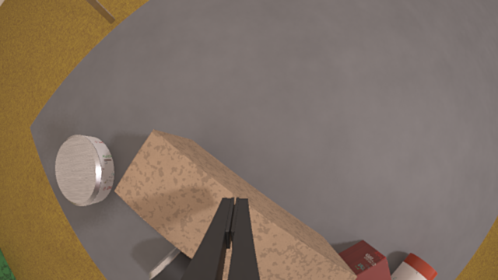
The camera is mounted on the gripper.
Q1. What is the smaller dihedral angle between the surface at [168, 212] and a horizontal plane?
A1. About 0°

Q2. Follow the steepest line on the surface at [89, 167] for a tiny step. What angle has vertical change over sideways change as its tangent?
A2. About 0°

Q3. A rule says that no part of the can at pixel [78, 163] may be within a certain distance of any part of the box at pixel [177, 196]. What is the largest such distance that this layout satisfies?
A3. About 0.066 metres

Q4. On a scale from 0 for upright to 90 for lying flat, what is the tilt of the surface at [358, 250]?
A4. About 0°

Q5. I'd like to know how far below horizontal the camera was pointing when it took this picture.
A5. About 86°

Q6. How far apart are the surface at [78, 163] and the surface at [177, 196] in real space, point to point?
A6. About 0.165 metres

